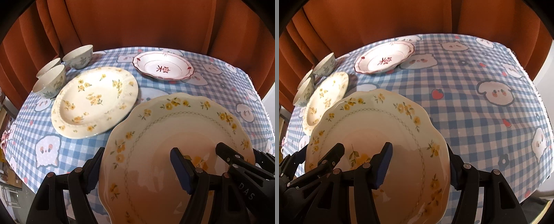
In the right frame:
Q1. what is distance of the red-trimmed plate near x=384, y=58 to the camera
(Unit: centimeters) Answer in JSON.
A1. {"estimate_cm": 27.5}

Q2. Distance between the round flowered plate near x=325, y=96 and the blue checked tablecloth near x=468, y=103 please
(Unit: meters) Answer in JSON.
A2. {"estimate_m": 0.388}

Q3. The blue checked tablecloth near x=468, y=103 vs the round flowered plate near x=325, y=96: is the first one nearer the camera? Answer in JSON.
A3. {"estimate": true}

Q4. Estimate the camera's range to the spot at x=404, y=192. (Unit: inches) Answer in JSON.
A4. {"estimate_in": 3.9}

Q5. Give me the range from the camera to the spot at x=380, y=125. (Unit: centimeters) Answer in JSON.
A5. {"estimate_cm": 13.5}

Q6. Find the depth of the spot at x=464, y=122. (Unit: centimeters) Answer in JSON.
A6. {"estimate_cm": 16.7}

